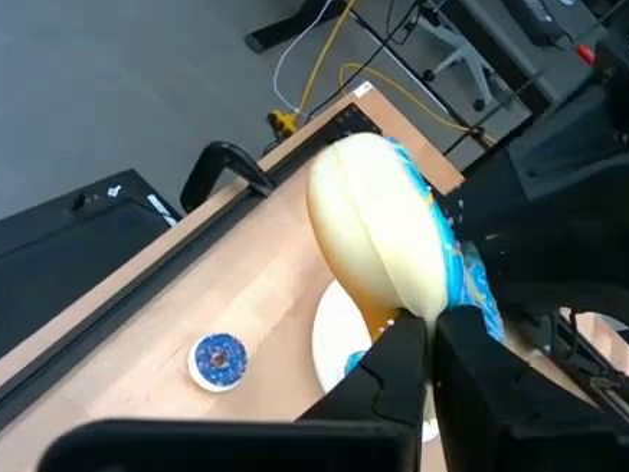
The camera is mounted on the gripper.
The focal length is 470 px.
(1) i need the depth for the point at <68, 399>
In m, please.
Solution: 0.364
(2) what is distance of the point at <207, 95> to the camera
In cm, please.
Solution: 170.6
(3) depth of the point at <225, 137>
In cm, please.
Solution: 164.3
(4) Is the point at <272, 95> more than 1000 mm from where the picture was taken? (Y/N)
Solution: Y
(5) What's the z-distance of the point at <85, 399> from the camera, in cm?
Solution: 36.8
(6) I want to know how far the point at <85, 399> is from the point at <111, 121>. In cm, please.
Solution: 126.9
